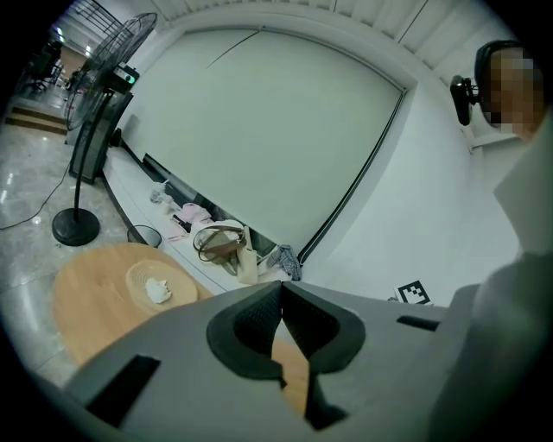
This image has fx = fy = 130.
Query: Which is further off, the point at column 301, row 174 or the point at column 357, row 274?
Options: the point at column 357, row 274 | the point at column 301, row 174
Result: the point at column 301, row 174
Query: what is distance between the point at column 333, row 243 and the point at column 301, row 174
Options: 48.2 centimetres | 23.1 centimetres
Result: 48.2 centimetres
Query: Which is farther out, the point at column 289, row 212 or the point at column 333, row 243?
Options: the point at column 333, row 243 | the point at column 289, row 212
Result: the point at column 289, row 212
